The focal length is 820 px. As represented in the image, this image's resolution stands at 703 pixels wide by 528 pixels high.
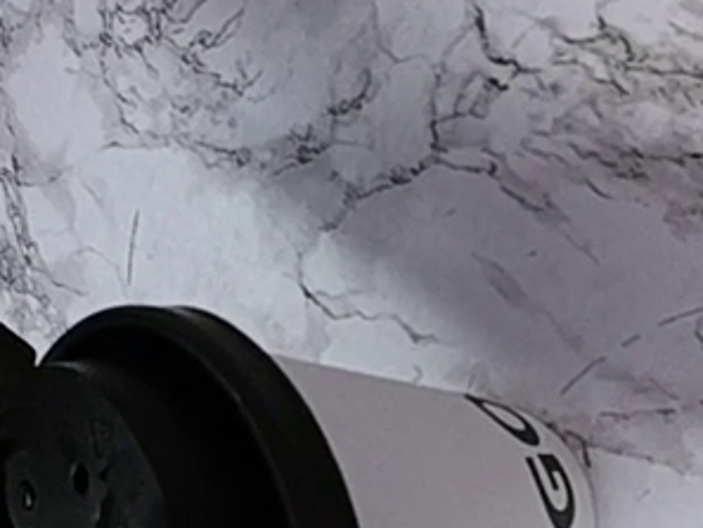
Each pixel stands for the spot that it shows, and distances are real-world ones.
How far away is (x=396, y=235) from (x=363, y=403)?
11.1 cm

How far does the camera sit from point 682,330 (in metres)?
0.174

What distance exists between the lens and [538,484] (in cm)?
15.6

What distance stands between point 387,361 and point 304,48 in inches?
4.37

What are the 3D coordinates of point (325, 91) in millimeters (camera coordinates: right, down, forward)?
(-9, -56, 260)

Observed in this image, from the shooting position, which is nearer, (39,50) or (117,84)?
(117,84)

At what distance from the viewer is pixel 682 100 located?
0.181 meters

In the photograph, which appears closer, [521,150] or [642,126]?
[642,126]

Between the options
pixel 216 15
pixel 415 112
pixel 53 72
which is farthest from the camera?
pixel 53 72

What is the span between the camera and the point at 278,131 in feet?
0.893

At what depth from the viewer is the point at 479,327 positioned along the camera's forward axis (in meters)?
0.210

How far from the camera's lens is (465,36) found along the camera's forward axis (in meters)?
0.227

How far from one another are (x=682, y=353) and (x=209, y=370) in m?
0.113

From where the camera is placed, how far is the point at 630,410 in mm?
180

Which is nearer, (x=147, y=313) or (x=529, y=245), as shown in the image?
(x=147, y=313)

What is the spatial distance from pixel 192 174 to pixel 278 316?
73 mm

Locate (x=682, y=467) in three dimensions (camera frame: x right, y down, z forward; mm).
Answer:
(74, 45, 169)

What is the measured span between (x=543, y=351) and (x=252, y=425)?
111 mm

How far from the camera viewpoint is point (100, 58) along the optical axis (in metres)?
0.362

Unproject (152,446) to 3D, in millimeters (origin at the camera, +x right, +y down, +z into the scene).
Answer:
(-25, 23, 99)

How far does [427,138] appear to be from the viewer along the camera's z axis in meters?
0.230

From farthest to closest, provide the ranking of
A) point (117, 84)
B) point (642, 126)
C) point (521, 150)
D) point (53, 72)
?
point (53, 72) → point (117, 84) → point (521, 150) → point (642, 126)

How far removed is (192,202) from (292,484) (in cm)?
21.0
